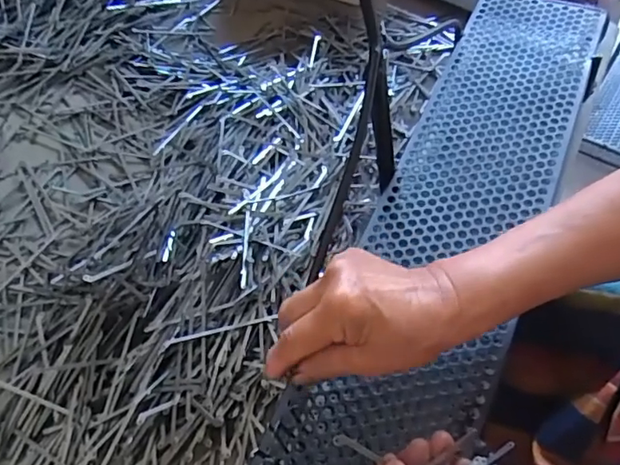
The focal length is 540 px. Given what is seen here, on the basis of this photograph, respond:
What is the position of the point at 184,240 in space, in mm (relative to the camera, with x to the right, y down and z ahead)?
(-126, 7, 550)

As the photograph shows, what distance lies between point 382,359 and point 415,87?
1.427ft

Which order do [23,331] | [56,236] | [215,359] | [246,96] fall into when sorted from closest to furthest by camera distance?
[215,359] < [23,331] < [56,236] < [246,96]

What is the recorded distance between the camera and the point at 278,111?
628mm

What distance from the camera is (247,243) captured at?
514mm

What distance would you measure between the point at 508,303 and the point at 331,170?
0.922 ft

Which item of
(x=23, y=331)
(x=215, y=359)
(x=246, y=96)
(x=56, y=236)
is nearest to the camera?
(x=215, y=359)

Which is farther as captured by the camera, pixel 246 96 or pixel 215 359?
pixel 246 96

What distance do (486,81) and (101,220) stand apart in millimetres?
441

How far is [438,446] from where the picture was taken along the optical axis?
0.340 meters

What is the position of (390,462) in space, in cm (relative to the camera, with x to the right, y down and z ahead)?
(5.0, 14.1, 34.0)

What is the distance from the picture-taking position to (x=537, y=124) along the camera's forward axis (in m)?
0.524

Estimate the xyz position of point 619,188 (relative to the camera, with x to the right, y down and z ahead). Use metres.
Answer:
(0.204, -0.029, 0.350)

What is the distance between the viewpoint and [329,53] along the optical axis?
0.697 meters

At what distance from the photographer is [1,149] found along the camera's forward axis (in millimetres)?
663

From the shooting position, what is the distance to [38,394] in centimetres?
49.4

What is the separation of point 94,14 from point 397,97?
453 mm

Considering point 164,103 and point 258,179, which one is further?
point 164,103

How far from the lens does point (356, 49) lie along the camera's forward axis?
0.702 meters

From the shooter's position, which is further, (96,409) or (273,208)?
(273,208)

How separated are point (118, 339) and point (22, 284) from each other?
5.40 inches

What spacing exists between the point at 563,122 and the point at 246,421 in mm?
407

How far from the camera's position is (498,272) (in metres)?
0.347
